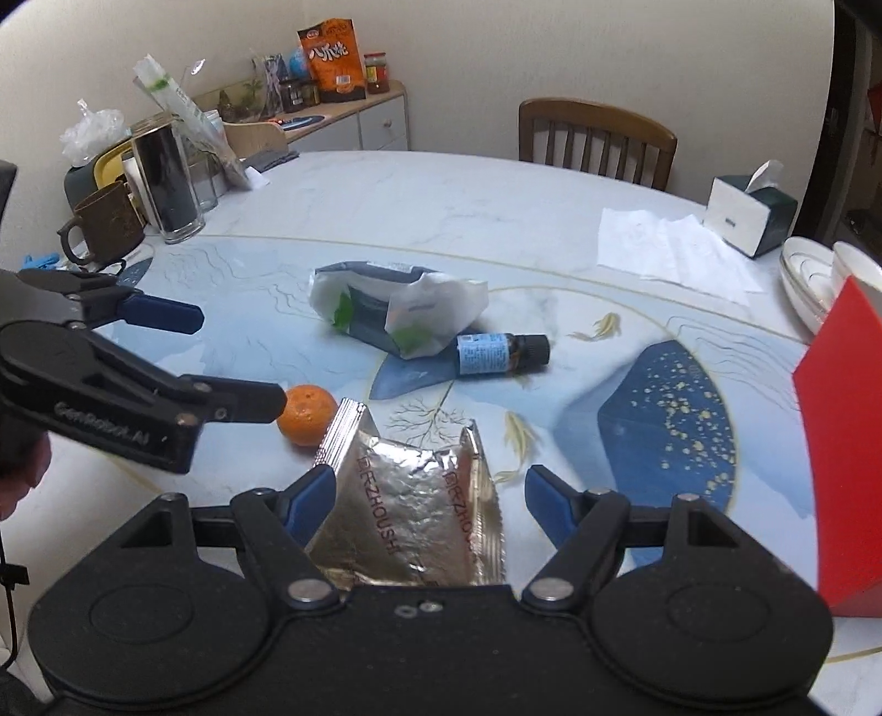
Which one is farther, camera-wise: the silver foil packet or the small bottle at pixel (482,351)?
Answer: The small bottle
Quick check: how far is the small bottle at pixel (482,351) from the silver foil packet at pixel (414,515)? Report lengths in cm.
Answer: 11.7 cm
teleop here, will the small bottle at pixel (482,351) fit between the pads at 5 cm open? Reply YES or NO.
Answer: YES
